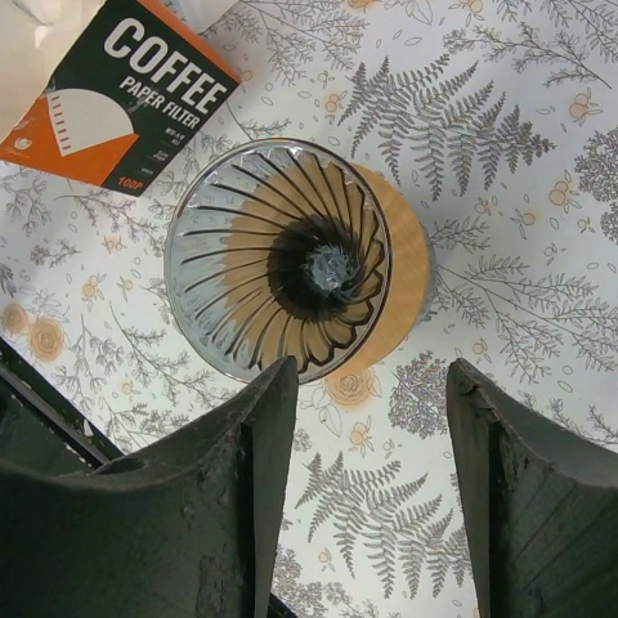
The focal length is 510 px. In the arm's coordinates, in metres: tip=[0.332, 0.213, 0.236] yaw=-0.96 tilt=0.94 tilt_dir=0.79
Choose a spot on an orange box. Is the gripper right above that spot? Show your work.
Orange box: at (94, 89)
Going straight down, the gripper lands at: (447, 343)
Gap right in the picture ≈ -0.212 m
Gap up in the picture ≈ 0.167 m
Picture right, in the arm's axes = (cos(yaw), sin(yaw)) = (cos(-0.96), sin(-0.96)) = (0.574, -0.819)
Picture up, in the arm's axes = (-sin(yaw), cos(yaw)) = (0.819, 0.574)
Move = gap right · picture right + gap up · picture up = -0.212 · (0.574, -0.819) + 0.167 · (0.819, 0.574) = (0.015, 0.269) m
New position = tip + move = (0.332, 0.213) + (0.015, 0.269) = (0.347, 0.482) m
Distance to move = √(0.015² + 0.269²) = 0.269 m
Lined up (within 0.02 m)? 0.269 ≥ 0.02, so no
